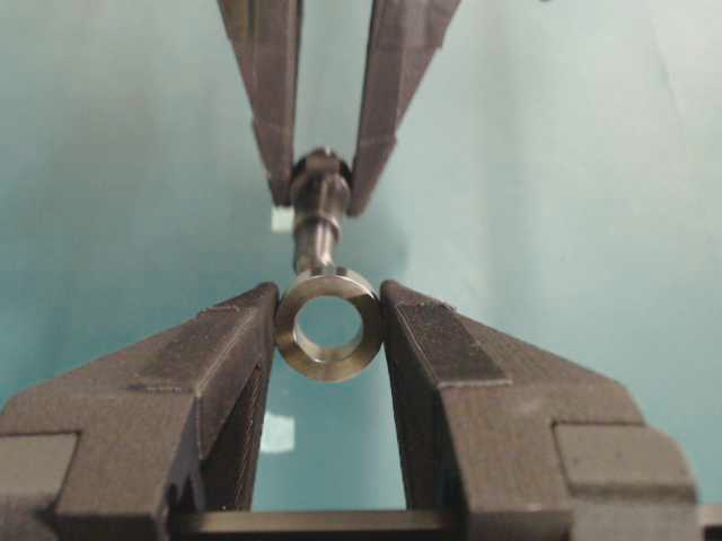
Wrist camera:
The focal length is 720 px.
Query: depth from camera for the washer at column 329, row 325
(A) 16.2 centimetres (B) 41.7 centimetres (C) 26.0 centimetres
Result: C
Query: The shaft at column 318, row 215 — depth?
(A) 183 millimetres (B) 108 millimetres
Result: A
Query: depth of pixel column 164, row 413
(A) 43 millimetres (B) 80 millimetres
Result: B
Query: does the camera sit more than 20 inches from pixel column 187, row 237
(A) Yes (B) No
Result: B
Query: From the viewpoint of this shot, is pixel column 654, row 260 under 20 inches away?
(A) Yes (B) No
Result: A
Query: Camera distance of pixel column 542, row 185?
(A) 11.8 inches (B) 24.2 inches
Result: A
